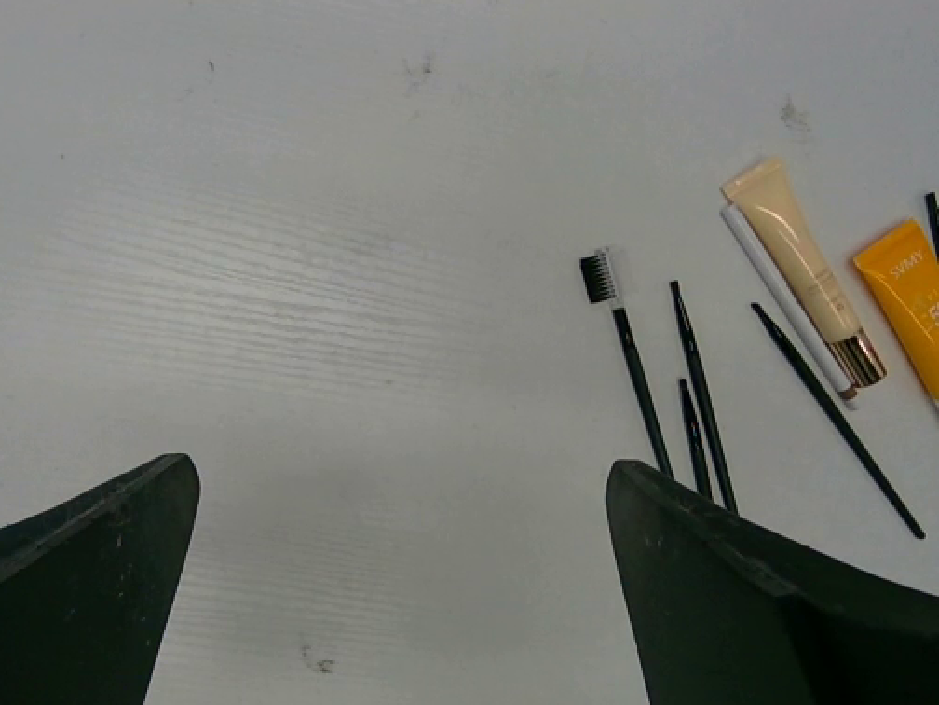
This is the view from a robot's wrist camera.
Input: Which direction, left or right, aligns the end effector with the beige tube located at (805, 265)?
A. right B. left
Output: A. right
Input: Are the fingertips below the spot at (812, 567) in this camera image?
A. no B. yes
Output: A. no
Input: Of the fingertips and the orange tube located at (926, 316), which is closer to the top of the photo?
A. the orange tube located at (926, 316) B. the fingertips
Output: A. the orange tube located at (926, 316)
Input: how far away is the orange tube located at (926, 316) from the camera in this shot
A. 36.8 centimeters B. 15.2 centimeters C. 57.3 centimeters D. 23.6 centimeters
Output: A. 36.8 centimeters
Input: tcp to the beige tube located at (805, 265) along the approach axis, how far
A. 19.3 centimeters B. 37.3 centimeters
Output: A. 19.3 centimeters
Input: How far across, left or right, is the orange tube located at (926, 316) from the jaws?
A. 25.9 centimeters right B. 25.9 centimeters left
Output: A. 25.9 centimeters right
